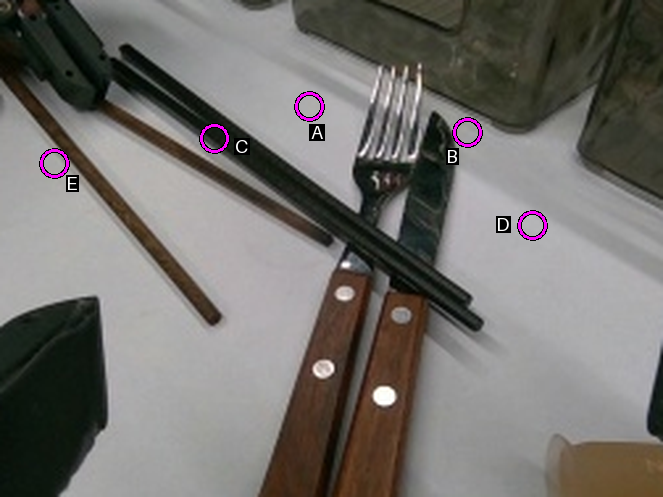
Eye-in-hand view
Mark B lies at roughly 23.7 centimeters from the camera.
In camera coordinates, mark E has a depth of 24.2 centimeters.
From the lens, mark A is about 25.8 centimeters away.
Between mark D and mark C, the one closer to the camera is mark D.
